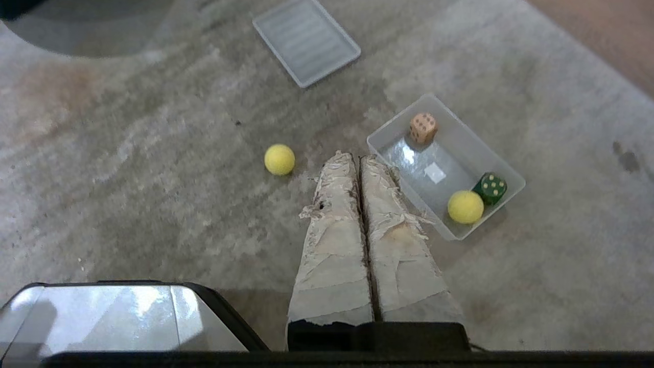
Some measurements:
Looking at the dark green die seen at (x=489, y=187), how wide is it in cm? 5.3
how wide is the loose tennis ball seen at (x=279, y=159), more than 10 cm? No.
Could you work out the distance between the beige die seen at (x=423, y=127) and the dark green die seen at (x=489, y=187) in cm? 18.0
